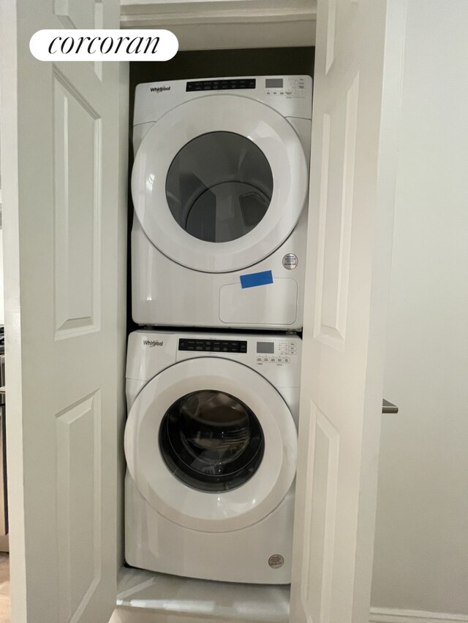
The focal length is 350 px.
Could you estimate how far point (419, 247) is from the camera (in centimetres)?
105

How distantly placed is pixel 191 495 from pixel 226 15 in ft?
4.56

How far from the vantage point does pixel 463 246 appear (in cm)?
104

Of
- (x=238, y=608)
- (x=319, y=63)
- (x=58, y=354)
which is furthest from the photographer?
(x=238, y=608)

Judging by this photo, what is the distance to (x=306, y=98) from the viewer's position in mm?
988

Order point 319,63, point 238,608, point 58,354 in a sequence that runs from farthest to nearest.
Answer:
1. point 238,608
2. point 319,63
3. point 58,354

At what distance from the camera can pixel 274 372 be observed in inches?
39.9

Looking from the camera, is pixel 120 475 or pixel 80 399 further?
pixel 120 475

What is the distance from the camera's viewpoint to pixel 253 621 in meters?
1.00

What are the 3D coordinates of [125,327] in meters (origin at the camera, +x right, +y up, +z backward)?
(-0.35, -0.05, -1.12)

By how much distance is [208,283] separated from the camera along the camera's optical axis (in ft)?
3.42

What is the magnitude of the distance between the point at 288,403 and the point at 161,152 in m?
0.82

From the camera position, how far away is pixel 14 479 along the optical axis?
1.92 ft

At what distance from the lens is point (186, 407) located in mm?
1146

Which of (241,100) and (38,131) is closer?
(38,131)

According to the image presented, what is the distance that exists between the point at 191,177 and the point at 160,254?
27 centimetres

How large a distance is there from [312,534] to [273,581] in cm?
37

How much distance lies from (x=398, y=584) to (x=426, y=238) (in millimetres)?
1091

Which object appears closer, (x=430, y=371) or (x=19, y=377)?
(x=19, y=377)

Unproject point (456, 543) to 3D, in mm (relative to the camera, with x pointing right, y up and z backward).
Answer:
(695, -724, -1089)

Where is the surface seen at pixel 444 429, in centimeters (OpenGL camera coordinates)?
(65, -37, -108)

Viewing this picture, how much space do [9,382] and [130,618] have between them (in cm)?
94

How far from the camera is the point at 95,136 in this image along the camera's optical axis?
816 mm
